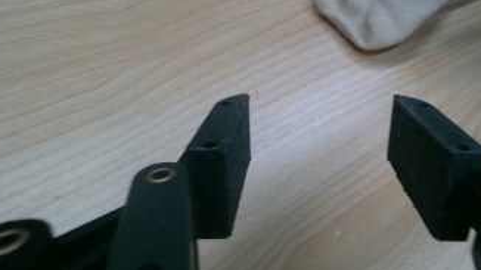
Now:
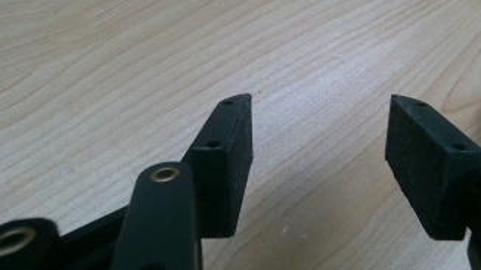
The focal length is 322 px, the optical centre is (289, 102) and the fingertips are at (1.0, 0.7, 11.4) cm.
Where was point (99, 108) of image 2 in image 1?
[176, 112]
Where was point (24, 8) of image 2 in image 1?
[110, 18]
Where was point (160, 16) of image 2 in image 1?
[227, 37]
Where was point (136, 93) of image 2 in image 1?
[208, 102]
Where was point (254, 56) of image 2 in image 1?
[310, 80]
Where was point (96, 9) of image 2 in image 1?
[172, 25]
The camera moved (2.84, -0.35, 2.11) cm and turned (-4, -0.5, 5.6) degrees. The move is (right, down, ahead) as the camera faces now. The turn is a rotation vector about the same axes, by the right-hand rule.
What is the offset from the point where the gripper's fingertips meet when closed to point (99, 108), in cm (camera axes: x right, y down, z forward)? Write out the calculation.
In image 1: (176, 112)
Lens distortion: small
With the camera's turn undone = (176, 112) rotated by (4, 0.5, -5.6) degrees = (180, 100)
Disparity in x = 180 - 99 = 81 px
Pixels from centre = 180 - 289 = -109 px
Depth = (focal length · move right - pixels from centre · move ahead) / disparity = (322 · 2.84 - (-109) · 2.11) / 81 = (914.48 - (-229.99)) / 81 = 1144.47 / 81 = 14.1 cm
Right of the camera = (x - centre x) · depth / focal length = (99 - 289) · 14.1 / 322 = -8.3 cm
Down from the camera = (y - centre y) · depth / focal length = (108 - 102) · 14.1 / 322 = 0.3 cm
From the fingertips = (right, down, depth) - fingertips = (-8.3, 0.3, 14.1) - (1.0, 0.7, 11.4) = (-9.3, -0.4, 2.7) cm
Would closing now pinch that exact spot? no
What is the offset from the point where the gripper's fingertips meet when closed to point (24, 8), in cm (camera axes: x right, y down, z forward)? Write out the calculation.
In image 1: (110, 18)
Lens distortion: small
With the camera's turn undone = (110, 18) rotated by (4, 0.5, -5.6) degrees = (102, 12)
Disparity in x = 102 - 24 = 78 px
Pixels from centre = 102 - 289 = -187 px
Depth = (focal length · move right - pixels from centre · move ahead) / disparity = (322 · 2.84 - (-187) · 2.11) / 78 = (914.48 - (-394.57)) / 78 = 1309.05 / 78 = 16.8 cm
Right of the camera ≈ -14.0 cm
Down from the camera ≈ -5.0 cm
From the fingertips = (right, down, depth) - fingertips = (-14.0, -5.0, 16.8) - (1.0, 0.7, 11.4) = (-15.0, -5.7, 5.4) cm
Would closing now pinch that exact spot? no
